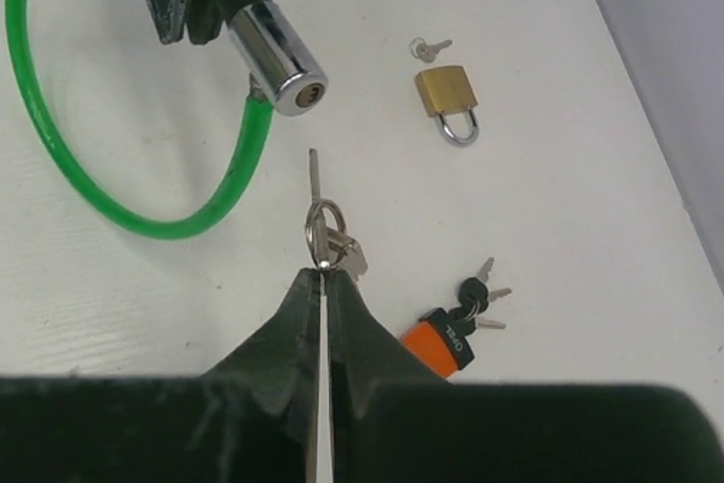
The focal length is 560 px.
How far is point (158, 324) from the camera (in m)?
0.360
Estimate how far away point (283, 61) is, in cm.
19.0
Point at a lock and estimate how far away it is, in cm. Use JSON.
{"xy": [446, 89], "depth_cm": 48.4}
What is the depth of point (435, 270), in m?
0.444
